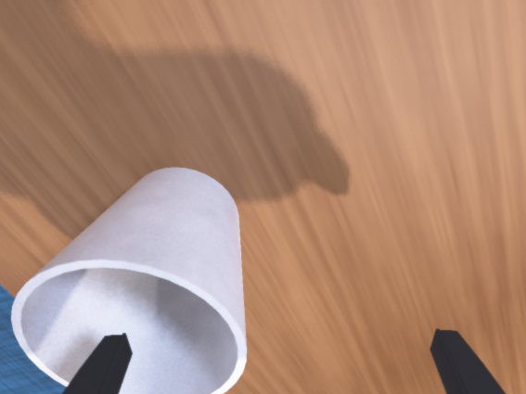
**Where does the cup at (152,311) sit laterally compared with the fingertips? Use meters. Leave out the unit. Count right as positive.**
-0.061

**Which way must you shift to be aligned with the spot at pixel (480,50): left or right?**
right

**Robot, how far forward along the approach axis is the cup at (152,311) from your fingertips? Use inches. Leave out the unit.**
1.8

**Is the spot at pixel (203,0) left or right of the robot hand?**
left

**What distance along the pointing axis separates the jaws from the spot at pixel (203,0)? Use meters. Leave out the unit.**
0.080

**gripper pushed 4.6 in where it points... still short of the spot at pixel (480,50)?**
No

